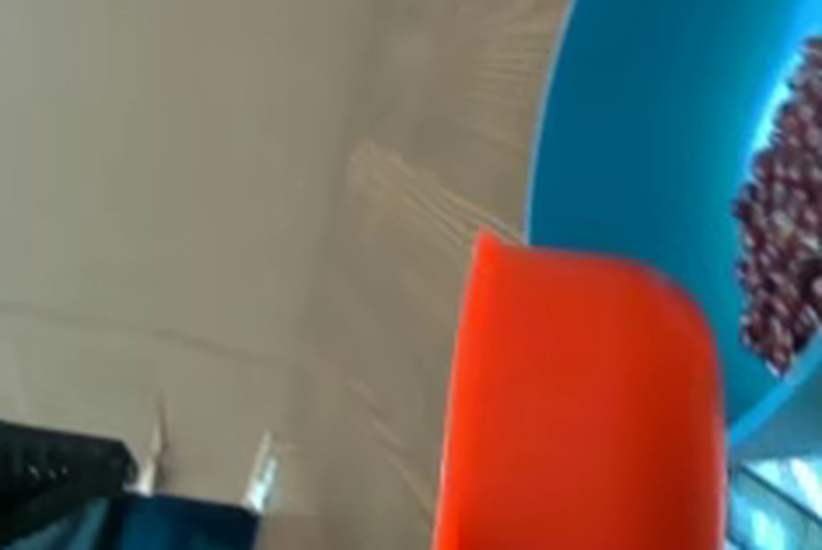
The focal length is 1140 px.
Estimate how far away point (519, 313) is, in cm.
12.6
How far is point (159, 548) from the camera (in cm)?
120.4
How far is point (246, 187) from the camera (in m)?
1.051
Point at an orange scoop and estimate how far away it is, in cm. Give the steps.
Pixel: (578, 516)
Opposite edges: (440, 491), (722, 525)
Apparent span = sqrt((722 - 440)^2 + (525 - 491)^2) = 284 px
Actual span ≈ 3.1 cm
Depth = focal length * actual span / apparent span = 1140 * 3.1 / 284 = 12.4 cm
